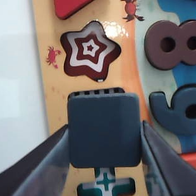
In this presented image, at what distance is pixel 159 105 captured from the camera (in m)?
0.159

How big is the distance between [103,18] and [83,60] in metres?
0.027

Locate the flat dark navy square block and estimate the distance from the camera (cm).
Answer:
[105, 129], 12.3 cm

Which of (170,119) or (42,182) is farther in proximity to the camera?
(170,119)

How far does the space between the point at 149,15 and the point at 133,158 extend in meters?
0.080

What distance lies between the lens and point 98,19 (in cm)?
15.6

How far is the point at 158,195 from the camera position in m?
0.082

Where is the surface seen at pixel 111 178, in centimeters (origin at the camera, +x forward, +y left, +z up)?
(17.6, -0.8, -4.8)

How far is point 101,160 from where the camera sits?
12.4 cm

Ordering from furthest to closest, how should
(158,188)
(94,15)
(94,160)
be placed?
(94,15), (94,160), (158,188)

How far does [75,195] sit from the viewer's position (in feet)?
0.576

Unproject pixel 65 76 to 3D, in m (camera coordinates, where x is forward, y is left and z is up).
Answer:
(0.162, 0.018, 0.012)

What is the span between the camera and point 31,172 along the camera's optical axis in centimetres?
8.8

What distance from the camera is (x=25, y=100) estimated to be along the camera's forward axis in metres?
0.166

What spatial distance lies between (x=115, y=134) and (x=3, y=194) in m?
0.056

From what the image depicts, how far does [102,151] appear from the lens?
0.406ft

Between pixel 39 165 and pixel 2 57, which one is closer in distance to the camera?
pixel 39 165

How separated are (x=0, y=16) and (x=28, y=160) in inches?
3.64
